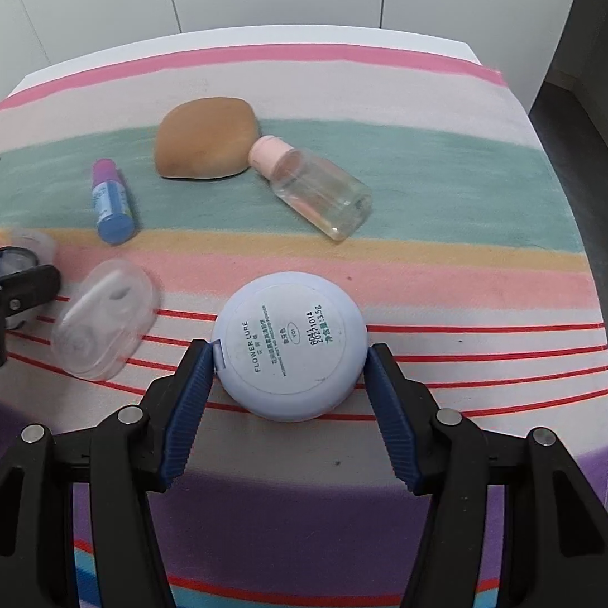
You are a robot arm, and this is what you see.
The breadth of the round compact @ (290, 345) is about 5 centimetres.
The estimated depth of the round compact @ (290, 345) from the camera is 12 centimetres.
